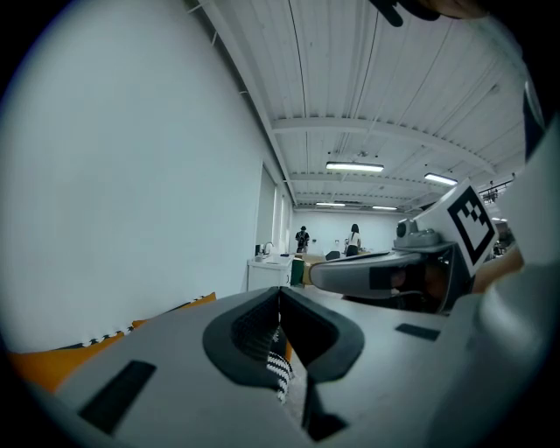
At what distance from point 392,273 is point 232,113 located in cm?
163.5

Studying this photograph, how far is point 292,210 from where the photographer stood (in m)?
4.963

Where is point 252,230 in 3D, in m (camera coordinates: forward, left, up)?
(1.725, 0.342, -0.097)

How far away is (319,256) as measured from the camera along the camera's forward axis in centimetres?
339.7

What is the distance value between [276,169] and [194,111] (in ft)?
7.204

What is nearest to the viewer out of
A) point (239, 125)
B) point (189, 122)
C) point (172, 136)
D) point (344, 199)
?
point (172, 136)

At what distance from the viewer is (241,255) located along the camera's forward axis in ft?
4.735

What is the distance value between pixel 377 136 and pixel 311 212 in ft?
11.496

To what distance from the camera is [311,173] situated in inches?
132.82

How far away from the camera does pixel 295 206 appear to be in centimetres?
484.9

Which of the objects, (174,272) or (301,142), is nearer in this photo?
(174,272)

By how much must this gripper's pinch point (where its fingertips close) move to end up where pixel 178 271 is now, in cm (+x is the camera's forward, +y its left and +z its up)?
(56.0, 62.3, -24.5)

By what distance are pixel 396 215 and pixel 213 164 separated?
6281 mm

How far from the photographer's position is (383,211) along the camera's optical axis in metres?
4.418

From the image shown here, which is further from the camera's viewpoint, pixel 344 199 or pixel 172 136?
pixel 344 199

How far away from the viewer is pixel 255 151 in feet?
5.601

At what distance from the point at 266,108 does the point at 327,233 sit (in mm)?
4345

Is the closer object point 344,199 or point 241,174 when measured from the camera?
point 241,174

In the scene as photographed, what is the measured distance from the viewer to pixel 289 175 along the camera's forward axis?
3.473 m

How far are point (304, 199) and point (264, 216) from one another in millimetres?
2270

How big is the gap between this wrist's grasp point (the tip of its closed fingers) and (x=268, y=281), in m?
1.577

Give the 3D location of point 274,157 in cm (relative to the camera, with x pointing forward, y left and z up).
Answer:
(256.9, 8.1, 138.1)

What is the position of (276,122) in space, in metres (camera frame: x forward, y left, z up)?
(1.704, 0.032, 1.515)

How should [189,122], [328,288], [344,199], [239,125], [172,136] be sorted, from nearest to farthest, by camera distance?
1. [328,288]
2. [172,136]
3. [189,122]
4. [239,125]
5. [344,199]

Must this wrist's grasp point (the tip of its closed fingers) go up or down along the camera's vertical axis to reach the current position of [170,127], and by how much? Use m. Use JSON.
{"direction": "up", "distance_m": 0.613}

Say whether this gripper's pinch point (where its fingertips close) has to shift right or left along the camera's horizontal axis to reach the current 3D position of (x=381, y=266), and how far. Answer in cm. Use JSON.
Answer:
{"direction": "right", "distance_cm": 7.6}

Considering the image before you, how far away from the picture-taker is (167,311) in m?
0.547
